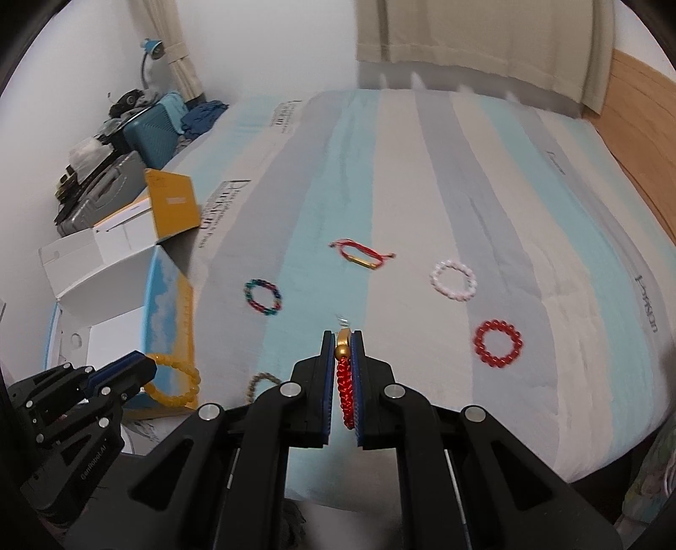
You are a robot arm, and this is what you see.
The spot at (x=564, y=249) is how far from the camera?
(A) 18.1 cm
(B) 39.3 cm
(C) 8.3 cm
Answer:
B
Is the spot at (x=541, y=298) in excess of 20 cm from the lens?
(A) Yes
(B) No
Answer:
A
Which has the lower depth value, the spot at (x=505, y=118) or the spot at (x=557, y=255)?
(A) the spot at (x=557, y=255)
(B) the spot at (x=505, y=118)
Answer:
A
